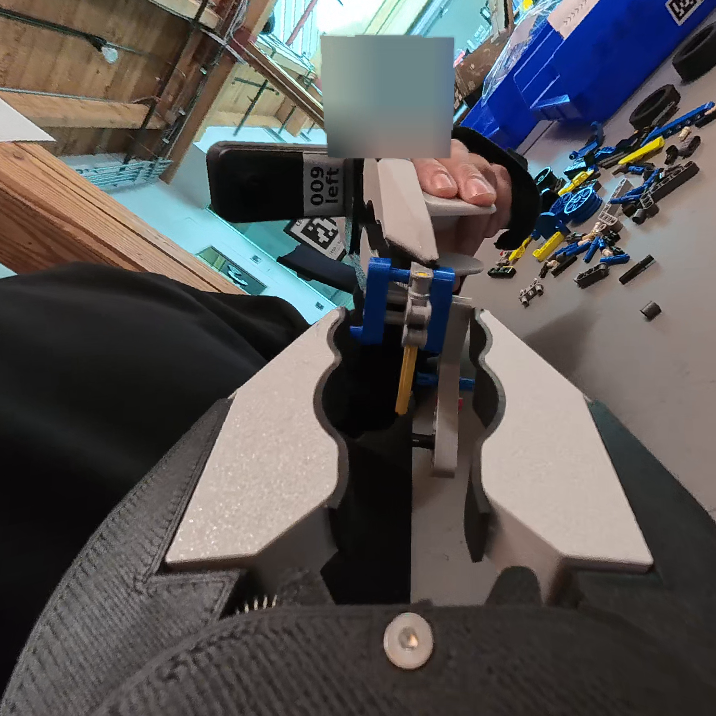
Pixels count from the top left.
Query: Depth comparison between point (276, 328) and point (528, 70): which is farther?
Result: Point (528, 70)
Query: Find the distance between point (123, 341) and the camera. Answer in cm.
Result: Roughly 32.1 cm
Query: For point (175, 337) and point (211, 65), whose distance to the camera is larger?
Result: Point (211, 65)
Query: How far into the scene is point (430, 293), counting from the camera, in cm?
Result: Roughly 14.5 cm
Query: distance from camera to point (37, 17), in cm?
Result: Roughly 317.1 cm
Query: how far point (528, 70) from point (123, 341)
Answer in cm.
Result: Roughly 67.7 cm
